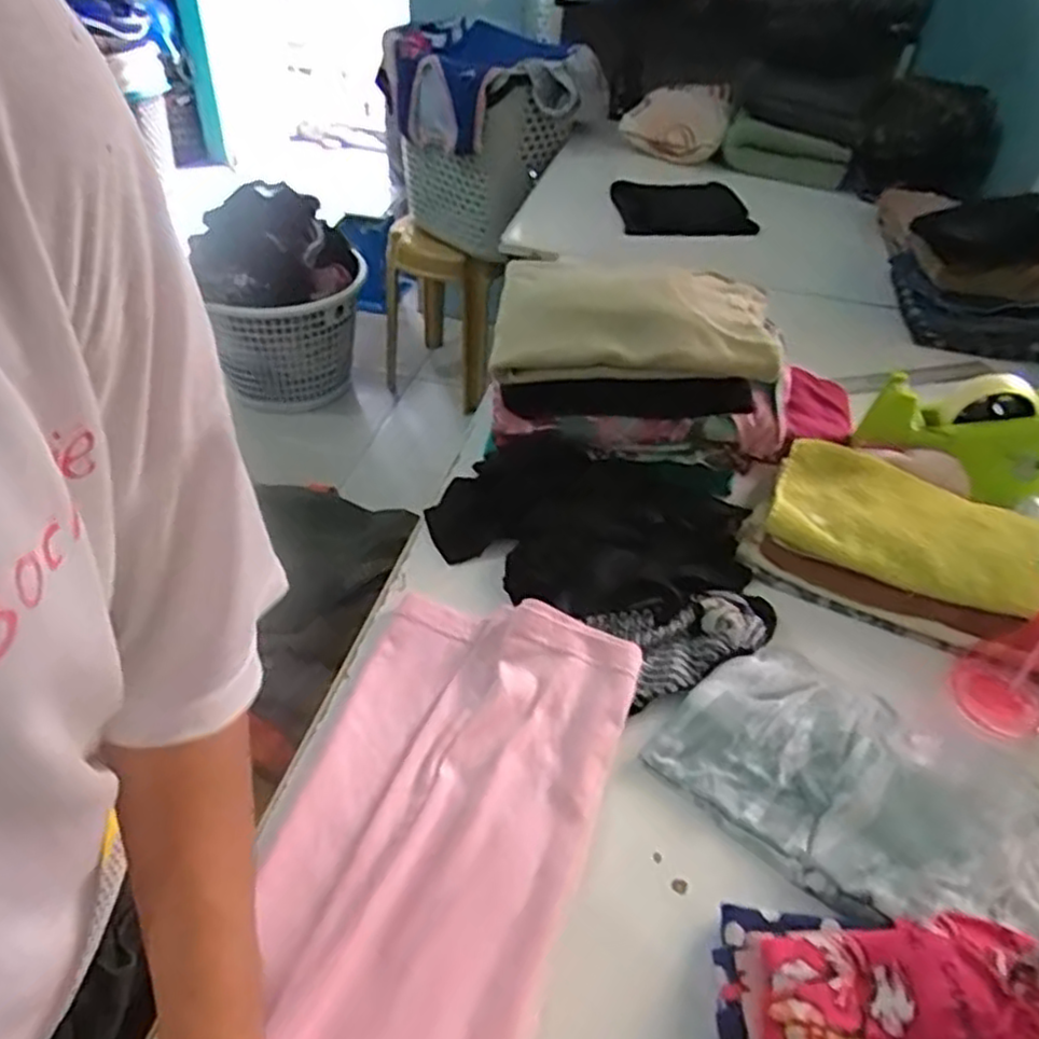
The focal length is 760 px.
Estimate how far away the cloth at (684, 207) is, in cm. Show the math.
Edge pixels: (615, 207), (747, 210)
Real size ~ 22.5 cm
Size in the image = sqrt((747 - 615)**2 + (210 - 207)**2) = 132 px
Depth = focal length * real size / size in the image = 760 * 22.5 / 132 = 129.5 cm
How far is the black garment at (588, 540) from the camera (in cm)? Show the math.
Edge pixels: (445, 490), (742, 590)
Real size ~ 28.2 cm
Size in the image = sqrt((742 - 445)**2 + (590 - 490)**2) = 313 px
Depth = focal length * real size / size in the image = 760 * 28.2 / 313 = 68.5 cm
